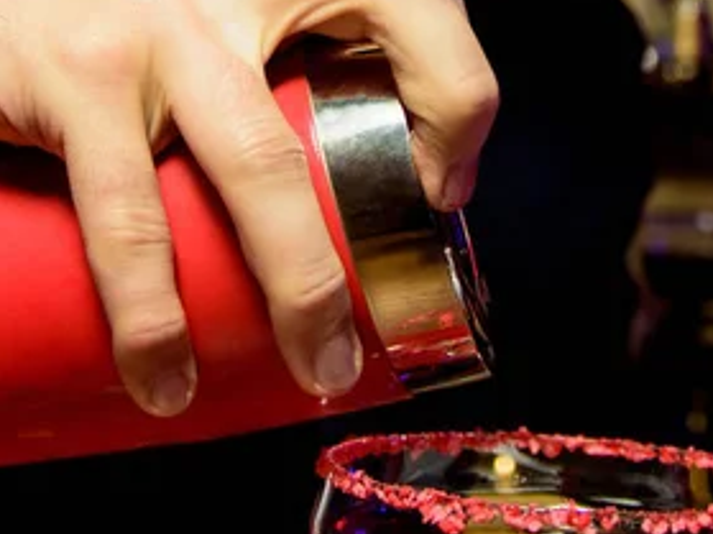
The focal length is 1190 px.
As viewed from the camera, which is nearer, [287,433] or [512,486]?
[512,486]

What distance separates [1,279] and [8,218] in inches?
1.0

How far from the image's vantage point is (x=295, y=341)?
43 cm

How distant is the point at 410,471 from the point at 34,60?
0.24 metres

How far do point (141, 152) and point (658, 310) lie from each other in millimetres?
1921

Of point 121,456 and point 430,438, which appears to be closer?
point 430,438

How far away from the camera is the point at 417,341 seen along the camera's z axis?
1.49 feet

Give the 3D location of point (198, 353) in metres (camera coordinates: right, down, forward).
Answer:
(-0.06, 0.03, 0.46)

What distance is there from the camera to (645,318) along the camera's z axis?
2256 mm

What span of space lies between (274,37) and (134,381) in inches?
5.3

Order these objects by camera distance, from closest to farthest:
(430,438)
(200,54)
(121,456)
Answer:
1. (200,54)
2. (430,438)
3. (121,456)

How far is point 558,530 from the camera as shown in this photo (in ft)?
1.41

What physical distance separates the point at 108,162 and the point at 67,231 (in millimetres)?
56

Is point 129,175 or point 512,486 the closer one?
point 129,175

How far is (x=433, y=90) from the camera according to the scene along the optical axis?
0.43 metres

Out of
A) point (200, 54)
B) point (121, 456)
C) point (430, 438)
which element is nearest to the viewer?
point (200, 54)

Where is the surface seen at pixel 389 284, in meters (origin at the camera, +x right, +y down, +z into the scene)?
(0.01, 0.01, 0.44)

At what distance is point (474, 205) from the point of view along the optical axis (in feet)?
3.73

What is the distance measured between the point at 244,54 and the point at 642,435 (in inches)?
31.0

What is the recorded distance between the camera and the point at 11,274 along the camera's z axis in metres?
0.47

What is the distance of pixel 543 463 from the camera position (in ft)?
1.95

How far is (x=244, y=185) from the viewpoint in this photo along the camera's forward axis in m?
0.41

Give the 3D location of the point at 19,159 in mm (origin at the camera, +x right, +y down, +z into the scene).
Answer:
(-136, -43, 489)
